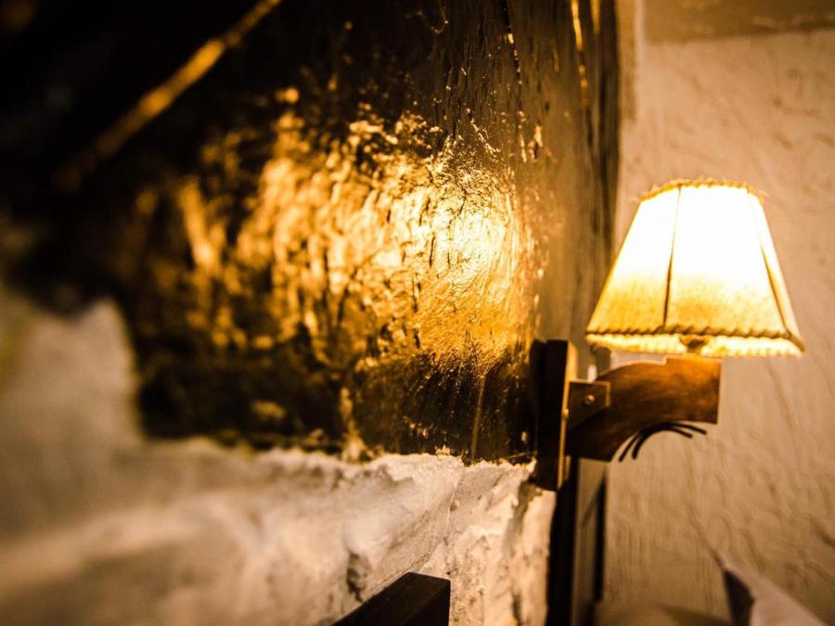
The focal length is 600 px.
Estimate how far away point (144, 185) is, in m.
0.162
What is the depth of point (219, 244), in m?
0.176
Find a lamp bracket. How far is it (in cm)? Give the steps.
Position in the image: (615, 404)
Endpoints: (539, 429), (719, 373)
Size in pixels = √((719 - 539)² + (429 - 373)²) = 189 px
True size ≈ 15.2 cm
Depth = focal length × true size / size in pixels = 600 × 15.2 / 189 = 48.3 cm
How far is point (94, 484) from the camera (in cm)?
15.8
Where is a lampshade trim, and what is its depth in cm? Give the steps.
Position in the image: (703, 335)
Endpoints: (587, 331), (803, 342)
Size in pixels = √((803 - 587)² + (342 - 331)²) = 216 px
True size ≈ 14.5 cm
Depth = focal length × true size / size in pixels = 600 × 14.5 / 216 = 40.3 cm
